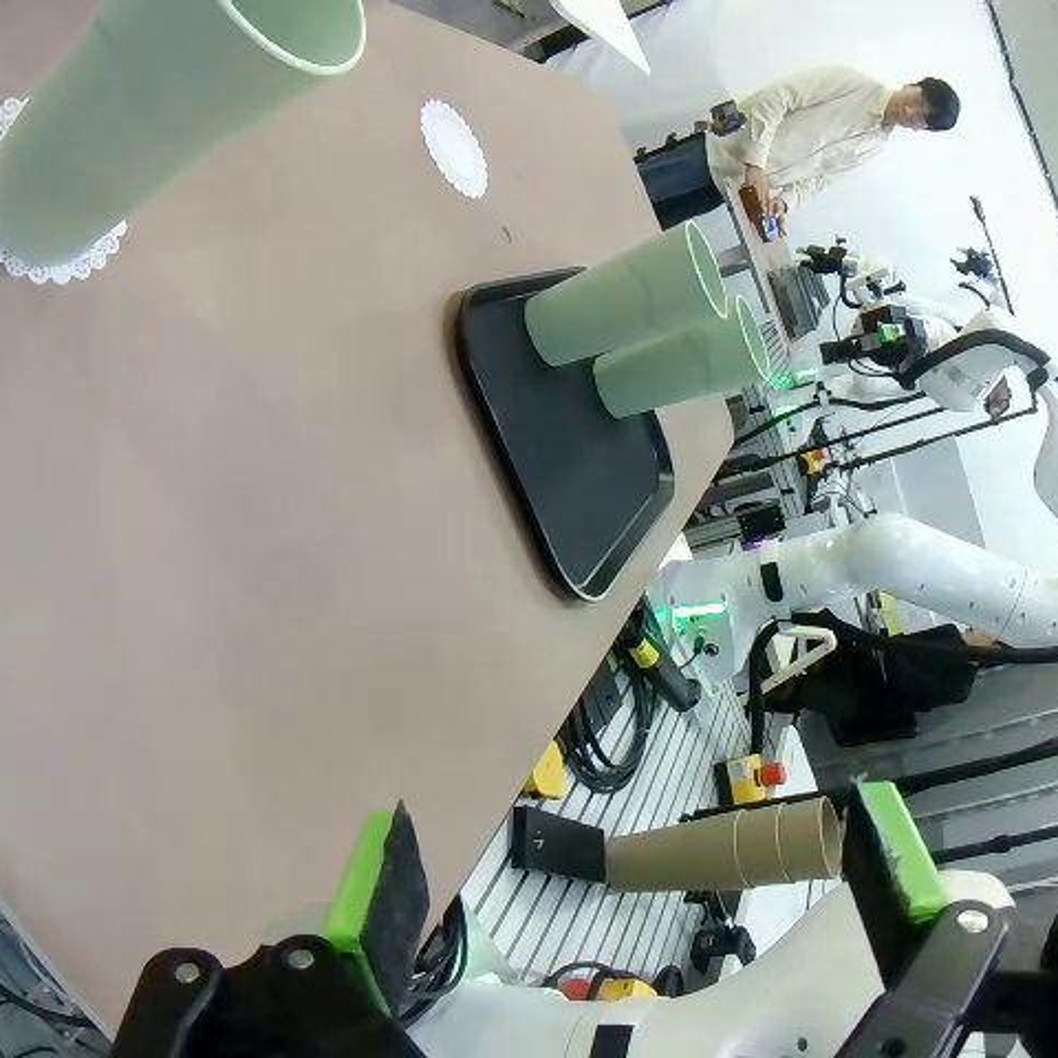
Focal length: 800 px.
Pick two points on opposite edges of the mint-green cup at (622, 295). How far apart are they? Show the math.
Actual size ≈ 7.1 cm
Edge pixels: (611, 262), (638, 343)
Apparent size = sqrt((638 - 611)^2 + (343 - 262)^2) = 85 px
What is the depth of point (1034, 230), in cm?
332.8
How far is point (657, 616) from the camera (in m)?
1.14
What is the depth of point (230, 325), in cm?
35.2
